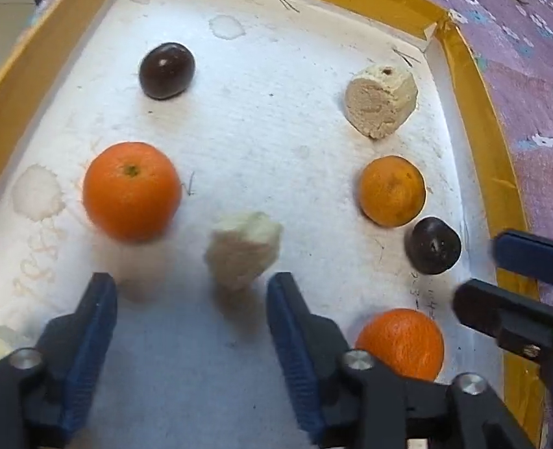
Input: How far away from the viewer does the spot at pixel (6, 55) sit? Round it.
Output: approx. 1.01 meters
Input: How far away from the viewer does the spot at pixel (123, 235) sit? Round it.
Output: approx. 0.12 meters
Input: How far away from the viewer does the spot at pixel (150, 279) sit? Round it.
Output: approx. 0.14 meters
